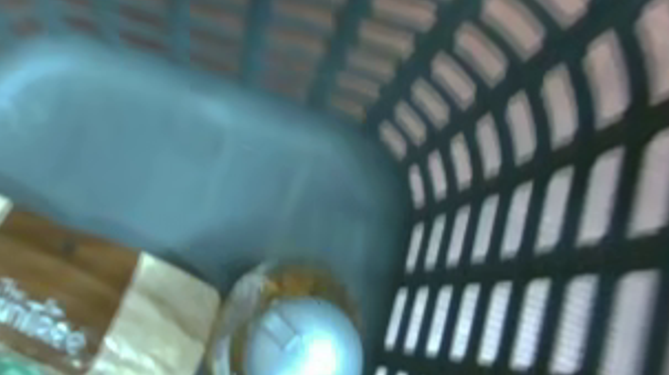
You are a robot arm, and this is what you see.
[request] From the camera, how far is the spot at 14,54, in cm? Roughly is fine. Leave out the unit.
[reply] 34
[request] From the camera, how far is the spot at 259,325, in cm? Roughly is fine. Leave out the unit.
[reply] 19
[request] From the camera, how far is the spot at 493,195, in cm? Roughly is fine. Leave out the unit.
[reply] 27
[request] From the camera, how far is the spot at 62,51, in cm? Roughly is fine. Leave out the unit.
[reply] 35
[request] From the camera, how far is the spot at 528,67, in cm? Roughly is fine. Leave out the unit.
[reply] 25
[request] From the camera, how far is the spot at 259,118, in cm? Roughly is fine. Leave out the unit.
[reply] 37
